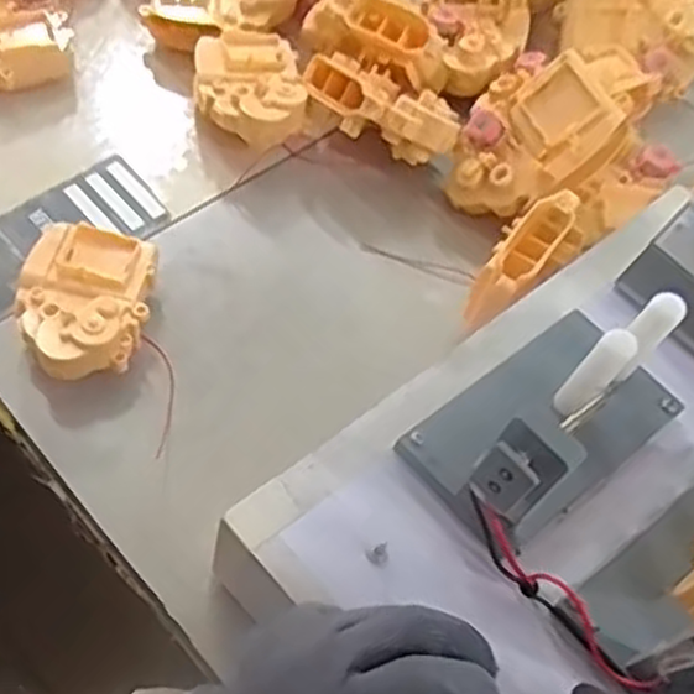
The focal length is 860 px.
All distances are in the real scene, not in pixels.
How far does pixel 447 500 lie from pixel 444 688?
0.112 meters

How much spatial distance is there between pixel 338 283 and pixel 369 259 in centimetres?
2.9

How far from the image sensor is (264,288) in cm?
54.0

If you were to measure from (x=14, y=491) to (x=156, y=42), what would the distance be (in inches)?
24.81

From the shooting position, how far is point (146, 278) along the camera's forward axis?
498 mm

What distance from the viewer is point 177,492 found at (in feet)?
1.502

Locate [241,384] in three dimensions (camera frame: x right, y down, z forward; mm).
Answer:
(-63, 24, 501)

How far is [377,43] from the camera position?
606 mm

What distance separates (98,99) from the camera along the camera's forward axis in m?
0.624

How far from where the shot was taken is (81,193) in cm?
57.0

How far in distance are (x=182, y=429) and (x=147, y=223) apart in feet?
0.491

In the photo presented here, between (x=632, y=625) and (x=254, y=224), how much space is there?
0.333 m

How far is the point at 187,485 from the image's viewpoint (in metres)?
0.462

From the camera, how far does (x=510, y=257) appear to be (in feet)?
1.623

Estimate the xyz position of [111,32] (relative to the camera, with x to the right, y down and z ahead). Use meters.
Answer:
(-0.178, -0.224, 0.665)

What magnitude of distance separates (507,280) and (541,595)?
177 mm

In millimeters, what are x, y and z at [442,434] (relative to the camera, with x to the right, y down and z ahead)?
(40, 42, 399)

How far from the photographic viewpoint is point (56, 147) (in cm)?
59.7
